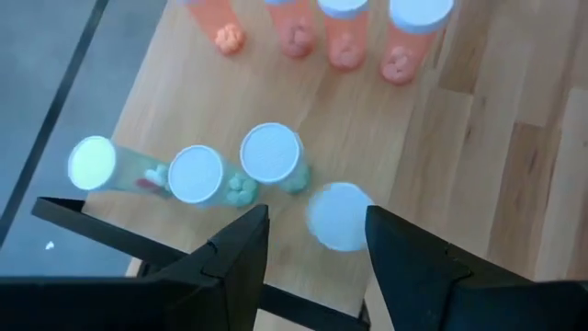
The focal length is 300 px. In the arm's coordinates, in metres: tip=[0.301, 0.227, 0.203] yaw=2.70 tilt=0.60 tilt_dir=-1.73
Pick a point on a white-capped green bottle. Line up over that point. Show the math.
White-capped green bottle: at (338, 216)
Where the gripper would land: (326, 221)
Offset right in the image ≈ 0.006 m
Offset up in the image ≈ 0.002 m
Image right, in the arm's axes = (cos(yaw), sin(yaw)) = (cos(2.70), sin(2.70)) = (-0.904, 0.427)
Image up, in the arm's axes = (-sin(yaw), cos(yaw)) = (-0.427, -0.904)
Move = offset right * image right + offset up * image up = 0.006 * (-0.904, 0.427) + 0.002 * (-0.427, -0.904) = (-0.006, 0.001) m
Goal = tip + move = (0.301, 0.227) + (-0.006, 0.001) = (0.295, 0.228) m
Distance to move = sqrt((-0.006)^2 + 0.001^2) = 0.006 m
Lined up already (within 0.02 m)? 0.006 < 0.02, so yes
